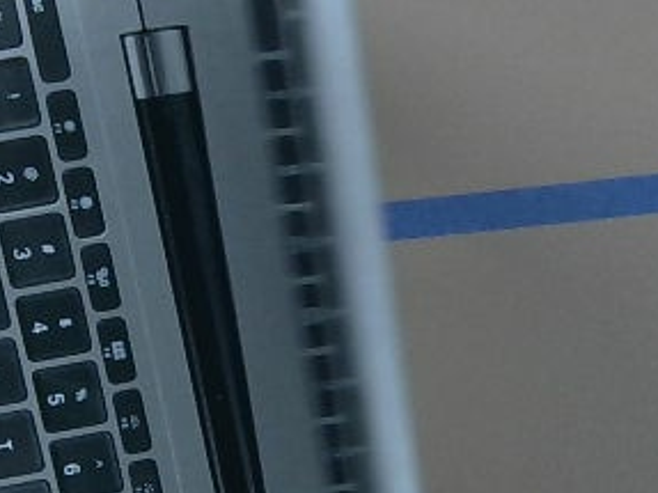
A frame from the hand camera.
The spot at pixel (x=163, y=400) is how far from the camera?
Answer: Approximately 25.9 cm.
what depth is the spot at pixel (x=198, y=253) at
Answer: Approximately 25.4 cm.
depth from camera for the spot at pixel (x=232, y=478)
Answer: Approximately 26.1 cm.
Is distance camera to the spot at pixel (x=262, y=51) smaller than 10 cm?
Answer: Nope.
